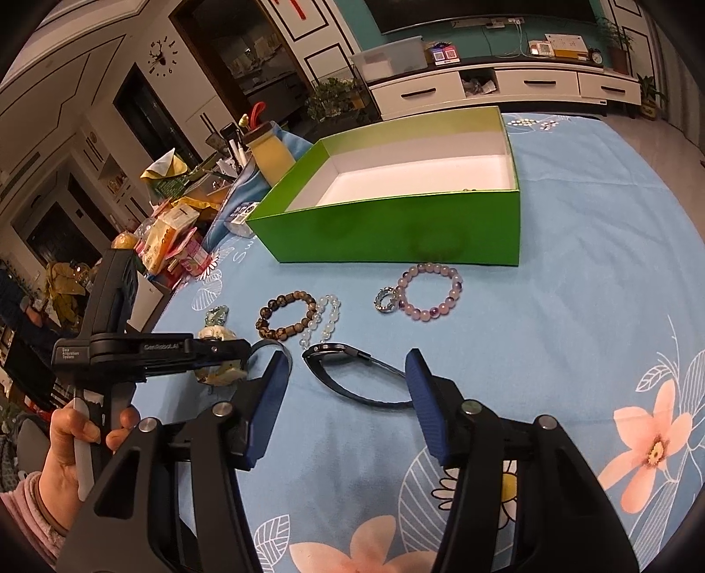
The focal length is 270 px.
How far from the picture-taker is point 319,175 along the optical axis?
1.278 ft

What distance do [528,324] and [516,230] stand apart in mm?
67

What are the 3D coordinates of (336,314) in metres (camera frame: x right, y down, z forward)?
(-0.010, 0.025, 0.239)

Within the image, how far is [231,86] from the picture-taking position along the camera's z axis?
1.971m

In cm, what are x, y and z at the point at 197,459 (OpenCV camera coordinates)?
(-4.0, 4.6, 5.3)

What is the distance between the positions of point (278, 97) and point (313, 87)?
1463 mm

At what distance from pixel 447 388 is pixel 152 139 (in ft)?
14.325

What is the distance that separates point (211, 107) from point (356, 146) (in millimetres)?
2724

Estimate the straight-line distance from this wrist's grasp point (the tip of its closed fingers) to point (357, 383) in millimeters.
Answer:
71

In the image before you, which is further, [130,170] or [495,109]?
[130,170]

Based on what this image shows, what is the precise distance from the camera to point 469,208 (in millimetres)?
169

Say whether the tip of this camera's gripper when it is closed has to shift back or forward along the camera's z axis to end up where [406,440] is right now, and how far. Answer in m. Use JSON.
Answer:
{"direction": "forward", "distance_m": 0.021}

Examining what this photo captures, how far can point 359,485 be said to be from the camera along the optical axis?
14.1 cm

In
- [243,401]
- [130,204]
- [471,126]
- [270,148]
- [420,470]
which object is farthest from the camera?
[130,204]

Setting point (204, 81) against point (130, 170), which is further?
point (130, 170)

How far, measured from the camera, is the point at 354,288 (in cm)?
25.4

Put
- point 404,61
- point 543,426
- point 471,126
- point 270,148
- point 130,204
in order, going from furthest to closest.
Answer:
1. point 130,204
2. point 404,61
3. point 270,148
4. point 471,126
5. point 543,426

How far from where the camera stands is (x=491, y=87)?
1.206 metres

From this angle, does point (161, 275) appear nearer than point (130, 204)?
Yes

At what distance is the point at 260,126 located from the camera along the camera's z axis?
16.15 inches

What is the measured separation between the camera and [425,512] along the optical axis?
0.372 ft

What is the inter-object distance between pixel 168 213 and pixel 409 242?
41.0 cm

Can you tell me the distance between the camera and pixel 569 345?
135 mm

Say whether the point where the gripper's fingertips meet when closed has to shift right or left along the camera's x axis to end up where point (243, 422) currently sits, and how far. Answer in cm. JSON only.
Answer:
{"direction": "left", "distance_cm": 3.4}

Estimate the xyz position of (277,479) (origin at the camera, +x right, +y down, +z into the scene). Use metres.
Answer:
(-0.053, 0.144, 0.161)

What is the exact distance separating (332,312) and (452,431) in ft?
0.585

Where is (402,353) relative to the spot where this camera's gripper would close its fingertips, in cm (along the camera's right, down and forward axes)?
(3.9, 1.2, 6.3)
